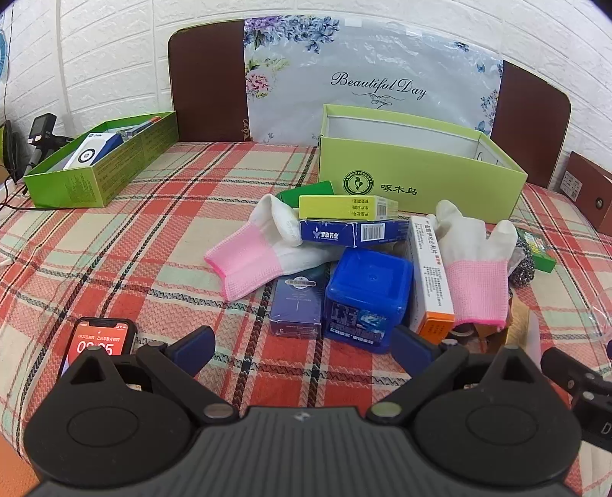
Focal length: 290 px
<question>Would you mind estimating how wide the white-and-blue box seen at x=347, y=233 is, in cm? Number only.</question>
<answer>2</answer>
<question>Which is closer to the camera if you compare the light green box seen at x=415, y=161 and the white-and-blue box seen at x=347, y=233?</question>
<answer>white-and-blue box</answer>
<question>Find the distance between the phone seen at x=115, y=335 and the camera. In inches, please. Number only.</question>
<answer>8</answer>
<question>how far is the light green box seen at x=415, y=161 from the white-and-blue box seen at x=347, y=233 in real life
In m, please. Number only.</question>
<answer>0.15</answer>
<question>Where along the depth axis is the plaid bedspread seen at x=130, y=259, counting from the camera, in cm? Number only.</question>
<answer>26</answer>
